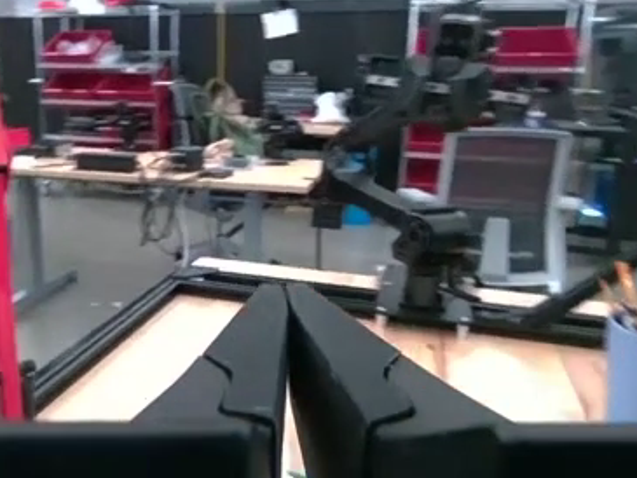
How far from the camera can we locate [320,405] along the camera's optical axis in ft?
0.256

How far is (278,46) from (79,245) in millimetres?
2429

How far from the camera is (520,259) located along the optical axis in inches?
98.25

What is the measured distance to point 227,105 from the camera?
10.614ft

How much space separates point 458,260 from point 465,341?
0.407 ft

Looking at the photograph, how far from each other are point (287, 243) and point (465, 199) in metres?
1.664

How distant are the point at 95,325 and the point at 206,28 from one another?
3.228 metres

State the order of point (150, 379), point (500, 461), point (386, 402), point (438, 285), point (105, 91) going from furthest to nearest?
point (105, 91) > point (438, 285) > point (150, 379) > point (386, 402) > point (500, 461)

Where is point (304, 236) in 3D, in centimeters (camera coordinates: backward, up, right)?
(-408.1, 2.1, -11.5)

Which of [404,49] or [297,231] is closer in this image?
[297,231]

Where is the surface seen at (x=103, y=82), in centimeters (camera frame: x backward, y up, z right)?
(-475.2, 138.8, -190.7)

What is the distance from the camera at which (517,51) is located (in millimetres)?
4250

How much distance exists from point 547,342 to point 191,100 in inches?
112.91

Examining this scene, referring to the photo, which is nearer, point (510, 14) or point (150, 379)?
point (150, 379)

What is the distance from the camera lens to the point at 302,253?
3.738 metres

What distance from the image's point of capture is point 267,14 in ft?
15.781

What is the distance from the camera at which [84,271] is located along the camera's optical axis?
330.0cm

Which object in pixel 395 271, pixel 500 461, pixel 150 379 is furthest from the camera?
pixel 395 271

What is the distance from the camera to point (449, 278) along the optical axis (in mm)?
873

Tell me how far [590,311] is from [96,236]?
372.4 centimetres

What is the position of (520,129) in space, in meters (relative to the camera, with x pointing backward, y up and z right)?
(-2.404, 0.444, 0.804)

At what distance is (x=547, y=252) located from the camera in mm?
2489

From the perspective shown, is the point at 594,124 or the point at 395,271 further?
the point at 594,124
